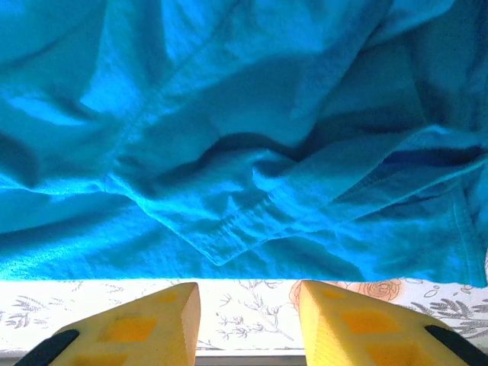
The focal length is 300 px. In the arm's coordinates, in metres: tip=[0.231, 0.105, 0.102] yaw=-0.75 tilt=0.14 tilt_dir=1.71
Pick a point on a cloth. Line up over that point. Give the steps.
Cloth: pixel (187, 139)
Spot straight below the gripper: (261, 207)
Gap right in the image ~ -0.040 m
Gap up in the image ~ 0.034 m
Image right, in the arm's axes = (cos(yaw), sin(yaw)) = (cos(-0.75), sin(-0.75)) = (0.732, -0.682)
Image up, in the arm's axes = (-sin(yaw), cos(yaw)) = (0.682, 0.732)
Move = gap right * image right + gap up * image up = -0.040 * (0.732, -0.682) + 0.034 * (0.682, 0.732) = (-0.006, 0.052) m
Target = tip + move = (0.231, 0.105) + (-0.006, 0.052) = (0.225, 0.157) m
Length of the move = sqrt((-0.006)**2 + 0.052**2) = 0.052 m
Already lined up (within 0.02 m)? 0.052 >= 0.02, so no
